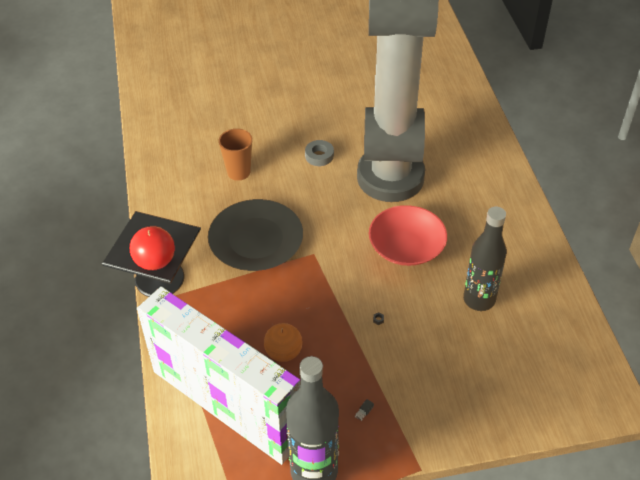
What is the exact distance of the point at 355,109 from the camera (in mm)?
2024

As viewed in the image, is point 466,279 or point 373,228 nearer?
point 466,279

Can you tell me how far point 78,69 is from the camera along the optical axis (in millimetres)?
3591

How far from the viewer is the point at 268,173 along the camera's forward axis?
6.220ft

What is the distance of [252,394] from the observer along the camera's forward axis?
135.9 cm

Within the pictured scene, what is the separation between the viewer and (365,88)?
2.071 metres

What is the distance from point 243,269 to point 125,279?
128.5 cm

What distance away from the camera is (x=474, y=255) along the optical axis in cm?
156.8

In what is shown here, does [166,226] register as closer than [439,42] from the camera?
Yes

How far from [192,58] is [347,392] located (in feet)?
3.190

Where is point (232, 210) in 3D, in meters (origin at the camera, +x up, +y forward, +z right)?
(0.058, 1.809, -0.173)

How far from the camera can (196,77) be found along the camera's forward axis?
2.101 m

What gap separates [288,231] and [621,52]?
7.734 feet

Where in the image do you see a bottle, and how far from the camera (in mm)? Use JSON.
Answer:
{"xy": [486, 263], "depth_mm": 1559}

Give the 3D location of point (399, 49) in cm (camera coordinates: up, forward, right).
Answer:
(33.2, 159.1, 13.8)

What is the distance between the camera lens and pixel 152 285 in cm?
169.6

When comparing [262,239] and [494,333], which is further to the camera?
[262,239]

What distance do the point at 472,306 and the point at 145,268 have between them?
0.588 meters
